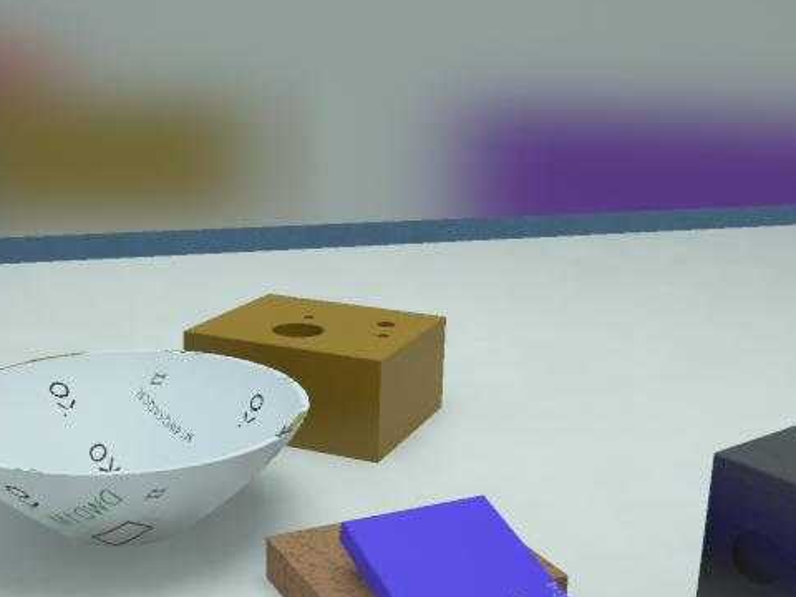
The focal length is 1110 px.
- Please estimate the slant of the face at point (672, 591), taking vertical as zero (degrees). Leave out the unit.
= 90
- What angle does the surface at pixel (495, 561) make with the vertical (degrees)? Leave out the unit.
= 74
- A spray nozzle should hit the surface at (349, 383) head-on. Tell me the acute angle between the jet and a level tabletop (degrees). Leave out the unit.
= 0
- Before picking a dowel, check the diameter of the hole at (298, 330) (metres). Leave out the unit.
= 0.024
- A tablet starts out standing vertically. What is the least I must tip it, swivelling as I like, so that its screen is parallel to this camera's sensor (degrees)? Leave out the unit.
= 14
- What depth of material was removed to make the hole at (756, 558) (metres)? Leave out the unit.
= 0.003
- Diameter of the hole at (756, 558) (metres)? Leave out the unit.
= 0.016
